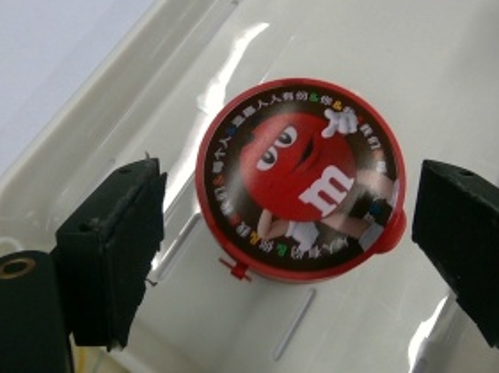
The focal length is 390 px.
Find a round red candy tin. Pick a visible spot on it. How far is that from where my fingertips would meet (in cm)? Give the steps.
Where the fingertips would meet: pixel (290, 182), depth ≈ 11.2 cm
Round red candy tin: pixel (300, 167), depth ≈ 11.4 cm
Forward = object depth - fingertip depth = 11.4 - 11.2 = 0.2 cm
Right of the fingertips ≈ 0.3 cm
Down from the fingertips ≈ -0.4 cm
Straight-line distance = √(forward² + right² + down²) = √(0.2² + 0.3² + (-0.4)²) = 0.5 cm
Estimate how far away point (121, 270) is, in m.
0.072
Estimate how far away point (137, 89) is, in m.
0.202
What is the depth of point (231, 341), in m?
0.169
